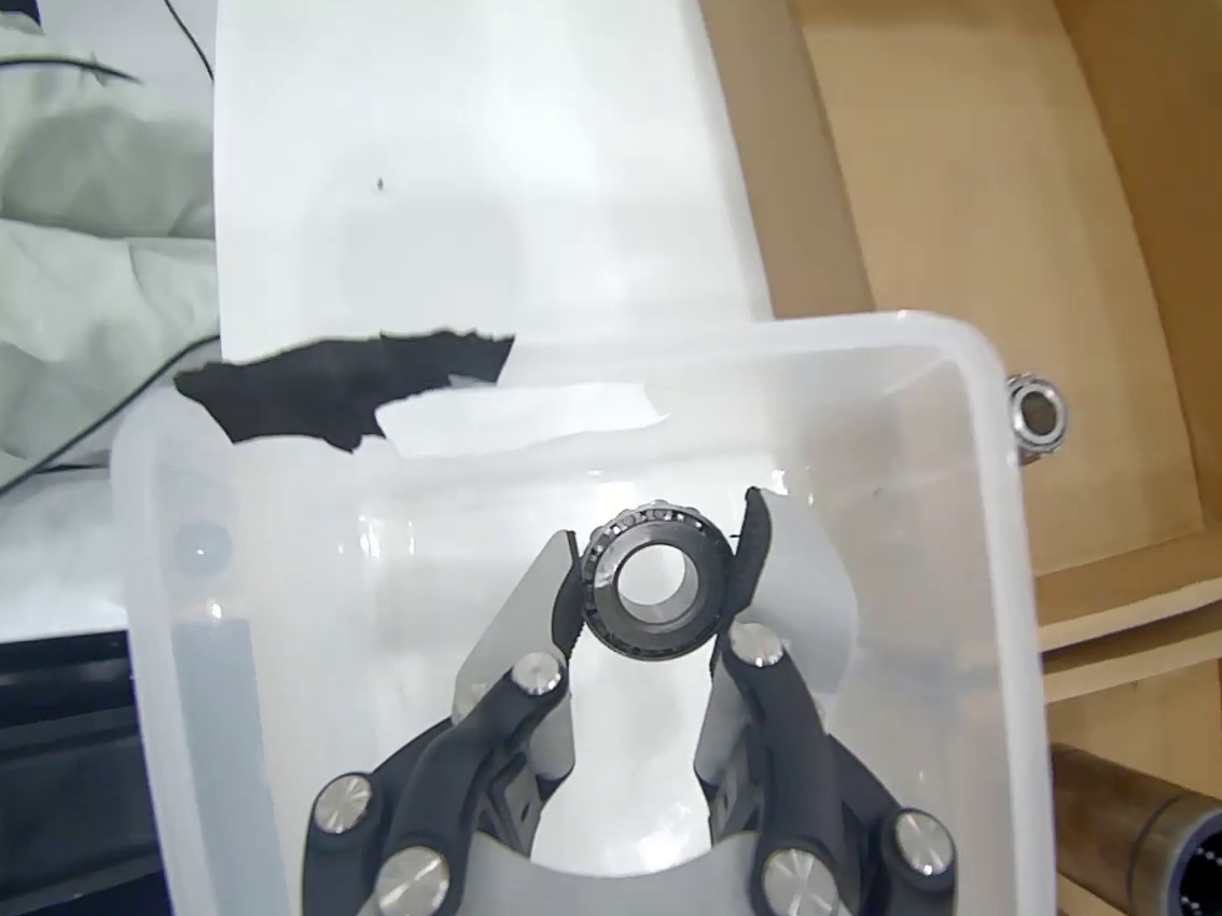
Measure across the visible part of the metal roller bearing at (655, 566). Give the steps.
Physical size ≈ 3.9 cm
Edge pixels: (641, 659), (665, 502)
Size in pixels = √((665 − 641)² + (659 − 502)²) = 159 px
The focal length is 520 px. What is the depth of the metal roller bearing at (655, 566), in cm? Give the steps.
Depth = focal length × physical size / size in pixels = 520 × 3.9 / 159 = 12.8 cm
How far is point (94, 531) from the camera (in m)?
0.39
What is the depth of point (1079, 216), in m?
0.22
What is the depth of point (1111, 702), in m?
0.21
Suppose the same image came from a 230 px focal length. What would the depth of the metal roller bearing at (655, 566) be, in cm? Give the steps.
Depth = focal length × physical size / size in pixels = 230 × 3.9 / 159 = 5.6 cm
